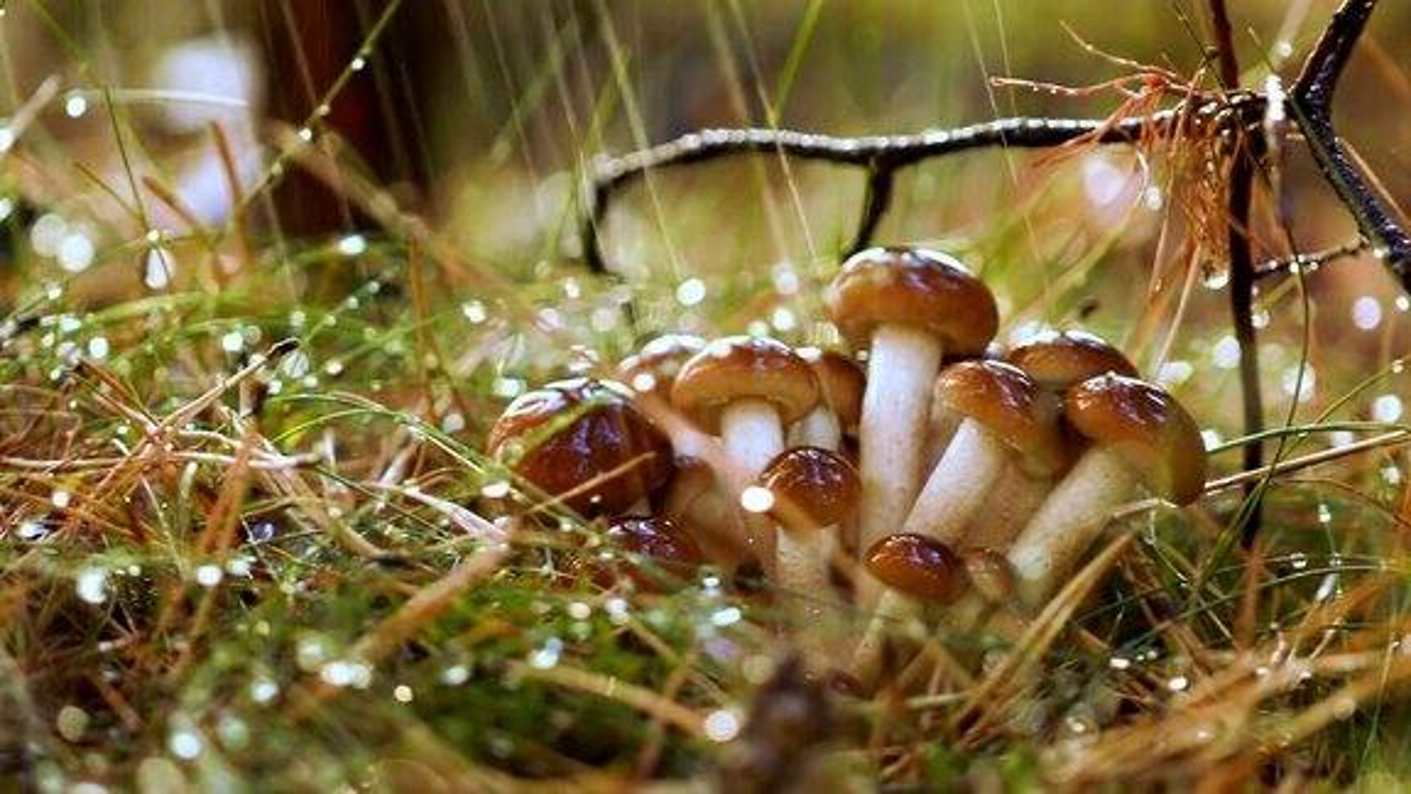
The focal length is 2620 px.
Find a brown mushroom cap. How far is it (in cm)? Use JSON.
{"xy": [581, 444], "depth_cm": 42.7}
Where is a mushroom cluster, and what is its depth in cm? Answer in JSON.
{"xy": [863, 454], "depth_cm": 44.1}
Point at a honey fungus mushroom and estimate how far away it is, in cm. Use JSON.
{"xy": [902, 361], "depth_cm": 43.7}
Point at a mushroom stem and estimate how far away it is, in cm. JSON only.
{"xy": [895, 430], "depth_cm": 43.7}
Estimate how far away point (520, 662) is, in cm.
36.8
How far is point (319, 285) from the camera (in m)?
0.61
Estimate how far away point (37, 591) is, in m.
0.40
